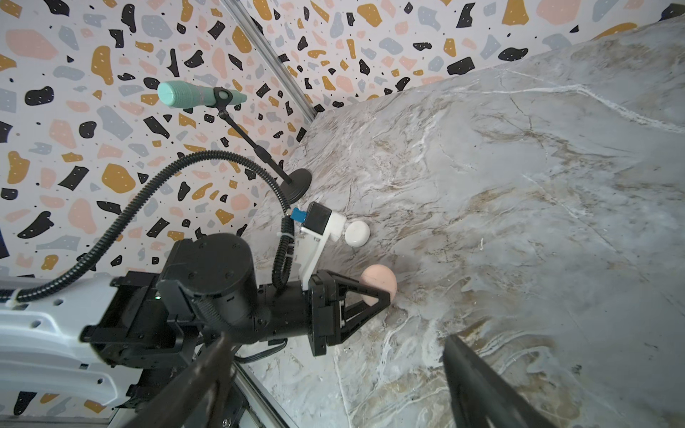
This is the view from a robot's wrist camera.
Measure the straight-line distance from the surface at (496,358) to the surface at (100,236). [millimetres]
~793 mm
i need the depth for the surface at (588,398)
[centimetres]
~21.1 cm
